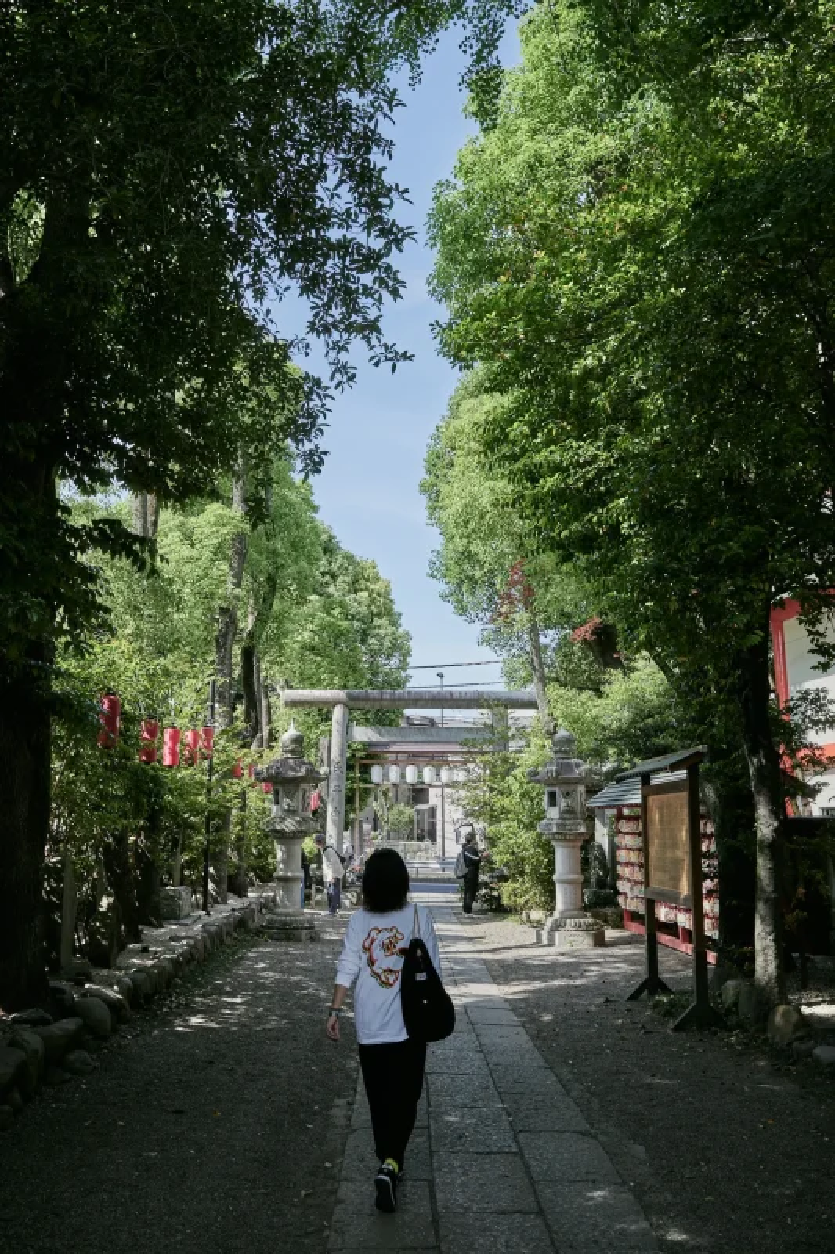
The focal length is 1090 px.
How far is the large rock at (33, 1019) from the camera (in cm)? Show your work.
Edge pixels: (10, 1022), (50, 1015)
Actual size ≈ 25.9 cm
Apparent size = √((50 − 10)² + (1022 − 1015)²) = 41 px
Distance from the camera = focal length × actual size / apparent size = 1090 × 25.9 / 41 = 688.6 cm
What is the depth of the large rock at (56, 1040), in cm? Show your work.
Edge pixels: (39, 1036), (82, 1021)
Actual size ≈ 28.4 cm
Apparent size = √((82 − 39)² + (1036 − 1021)²) = 46 px
Distance from the camera = focal length × actual size / apparent size = 1090 × 28.4 / 46 = 673.0 cm
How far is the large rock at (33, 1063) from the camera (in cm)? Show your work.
Edge pixels: (16, 1026), (36, 1089)
Actual size ≈ 37.5 cm
Apparent size = √((36 − 16)² + (1089 − 1026)²) = 66 px
Distance from the camera = focal length × actual size / apparent size = 1090 × 37.5 / 66 = 619.3 cm
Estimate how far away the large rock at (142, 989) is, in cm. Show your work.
Edge pixels: (142, 968), (142, 1006)
Actual size ≈ 31.9 cm
Apparent size = 1006 − 968 = 38 px
Distance from the camera = focal length × actual size / apparent size = 1090 × 31.9 / 38 = 915.0 cm
